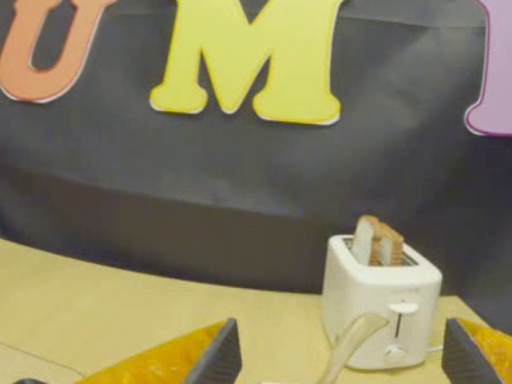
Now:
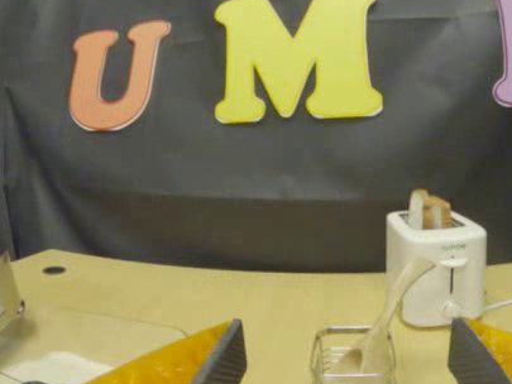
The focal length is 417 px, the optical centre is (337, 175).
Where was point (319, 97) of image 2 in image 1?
[268, 96]
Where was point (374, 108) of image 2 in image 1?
[330, 116]
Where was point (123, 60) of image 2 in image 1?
[61, 25]
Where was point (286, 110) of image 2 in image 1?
[229, 105]
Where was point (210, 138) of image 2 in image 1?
[142, 125]
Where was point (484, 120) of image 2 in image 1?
[448, 145]
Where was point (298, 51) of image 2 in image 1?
[254, 40]
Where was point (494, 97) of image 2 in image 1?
[465, 123]
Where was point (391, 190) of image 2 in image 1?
[335, 210]
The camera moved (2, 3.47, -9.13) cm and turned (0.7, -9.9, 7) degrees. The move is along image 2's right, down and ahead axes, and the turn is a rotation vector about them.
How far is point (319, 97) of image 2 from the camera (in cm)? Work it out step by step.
Match in image 1: (268, 96)
Lens distortion: too large to triangulate
Depth by eye ≈ 80.9 cm
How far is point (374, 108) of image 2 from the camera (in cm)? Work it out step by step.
Match in image 1: (330, 116)
Lens distortion: too large to triangulate
Depth by eye ≈ 78.5 cm
